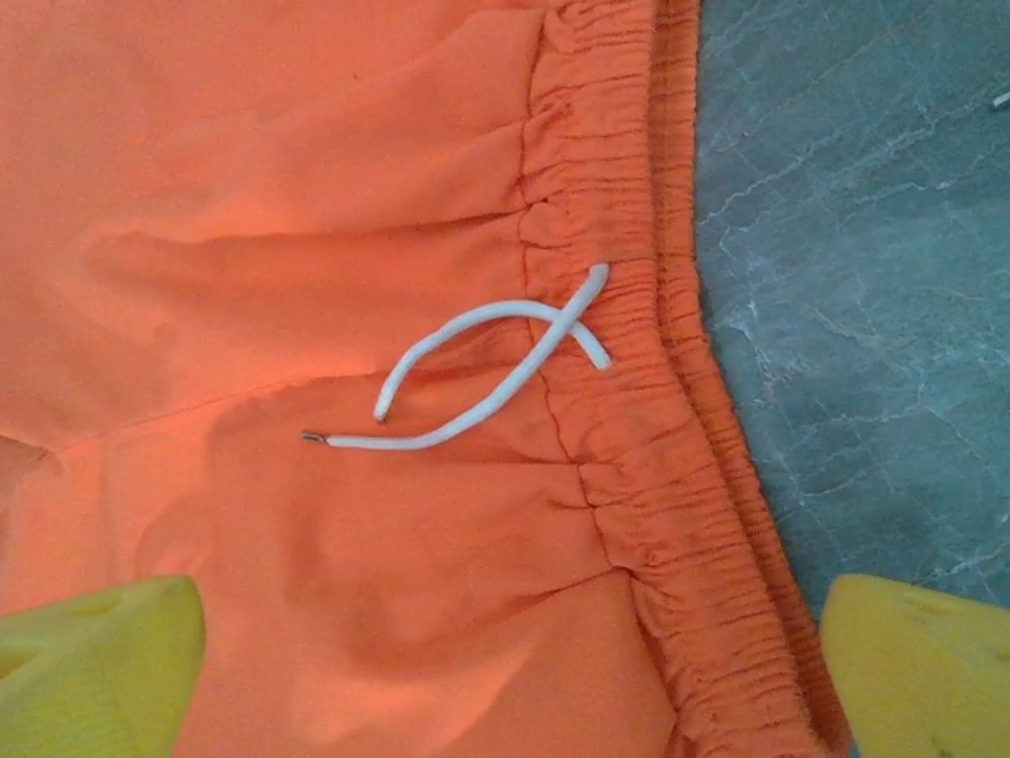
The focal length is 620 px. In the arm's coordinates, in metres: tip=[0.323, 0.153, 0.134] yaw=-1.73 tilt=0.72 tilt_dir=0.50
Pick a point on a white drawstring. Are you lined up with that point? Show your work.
White drawstring: pixel (515, 379)
Going straight down, the gripper lands at: (672, 524)
Error right in the picture ≈ -0.050 m
Error up in the picture ≈ 0.044 m
Picture right, in the arm's axes = (cos(yaw), sin(yaw)) = (cos(-1.73), sin(-1.73)) = (-0.159, -0.987)
Picture up, in the arm's axes = (-sin(yaw), cos(yaw)) = (0.987, -0.159)
Move = error right · picture right + error up · picture up = -0.050 · (-0.159, -0.987) + 0.044 · (0.987, -0.159) = (0.051, 0.042) m
New position = tip + move = (0.323, 0.153) + (0.051, 0.042) = (0.374, 0.195) m
Length of the move = √(0.051² + 0.042²) = 0.066 m
Lined up (within 0.02 m)? 0.066 ≥ 0.02, so no
